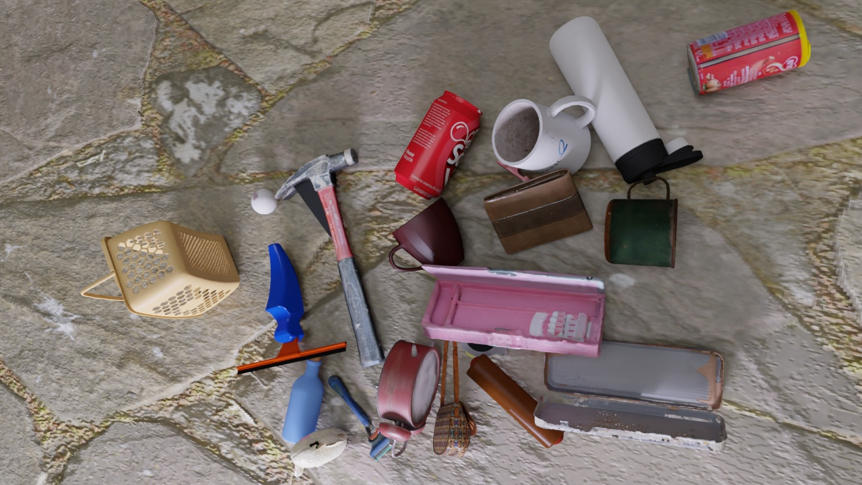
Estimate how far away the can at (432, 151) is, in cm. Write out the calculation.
Edge pixels: (465, 99), (411, 191)
Physical span across the view ≈ 14.9 cm
Apparent span = sqrt((465 - 411)^2 + (191 - 99)^2) = 107 px
Focal length ≈ 620 px
Distance from the camera = focal length * physical span / apparent span = 620 * 14.9 / 107 = 86.3 cm
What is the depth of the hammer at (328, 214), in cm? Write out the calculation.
Edge pixels: (338, 152), (366, 367)
Physical span across the view ≈ 32.7 cm
Apparent span = sqrt((366 - 338)^2 + (367 - 152)^2) = 217 px
Distance from the camera = focal length * physical span / apparent span = 620 * 32.7 / 217 = 93.4 cm
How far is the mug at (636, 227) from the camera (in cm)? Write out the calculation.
Edge pixels: (654, 176), (654, 266)
Physical span across the view ≈ 11.2 cm
Apparent span = 266 - 176 = 90 px
Distance from the camera = focal length * physical span / apparent span = 620 * 11.2 / 90 = 77.2 cm
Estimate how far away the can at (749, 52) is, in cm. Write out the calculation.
Edge pixels: (690, 71), (806, 35)
Physical span across the view ≈ 14.7 cm
Apparent span = sqrt((806 - 690)^2 + (71 - 35)^2) = 121 px
Distance from the camera = focal length * physical span / apparent span = 620 * 14.7 / 121 = 75.3 cm
